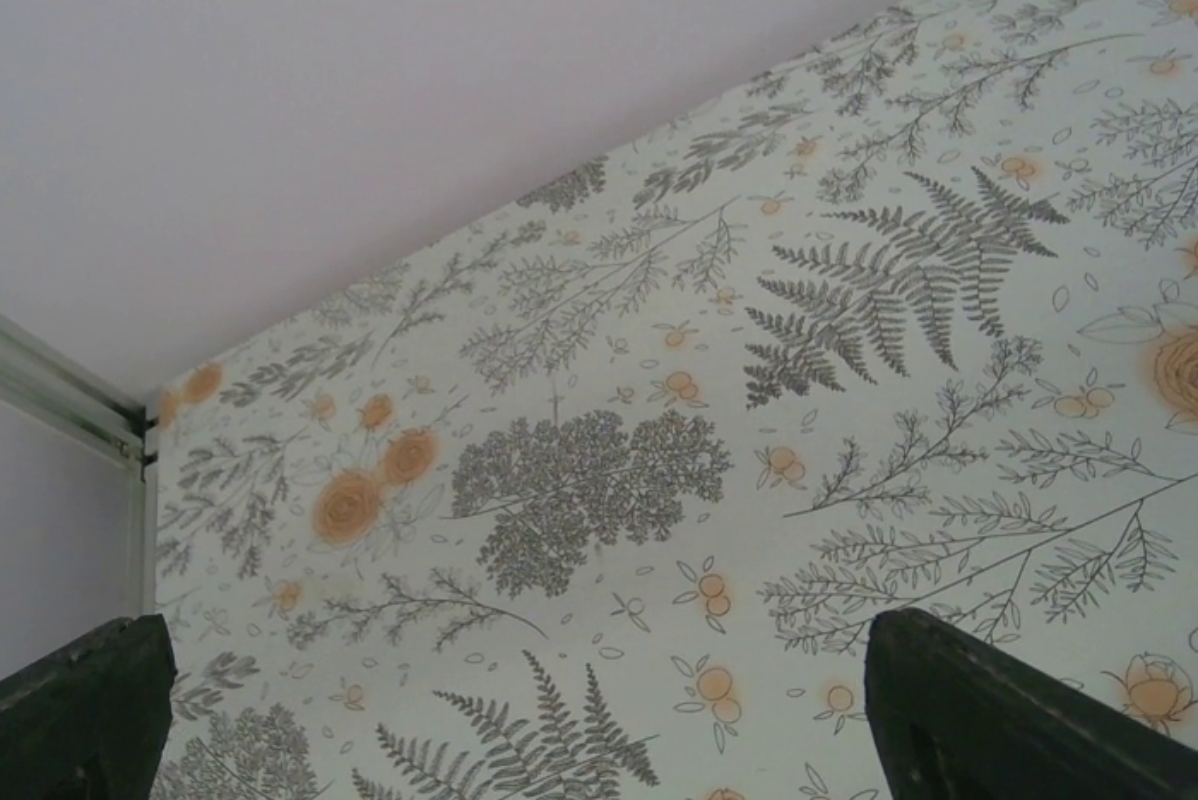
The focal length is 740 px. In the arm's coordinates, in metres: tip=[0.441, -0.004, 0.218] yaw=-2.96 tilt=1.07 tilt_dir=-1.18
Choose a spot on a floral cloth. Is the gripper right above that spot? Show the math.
Floral cloth: at (788, 388)
Where the gripper would land: below the image
Gap right in the image ≈ 0.050 m
Gap up in the image ≈ 0.157 m
Image right, in the arm's axes = (cos(yaw), sin(yaw)) = (cos(-2.96), sin(-2.96)) = (-0.984, -0.181)
Image up, in the arm's axes = (-sin(yaw), cos(yaw)) = (0.181, -0.984)
Move = gap right × image right + gap up × image up = 0.050 × (-0.984, -0.181) + 0.157 × (0.181, -0.984) = (-0.021, -0.164) m
Target = tip + move = (0.441, -0.004) + (-0.021, -0.164) = (0.420, -0.168) m
Distance to move = √((-0.021)² + (-0.164)²) = 0.165 m
Lined up (within 0.02 m)? 0.165 ≥ 0.02, so no
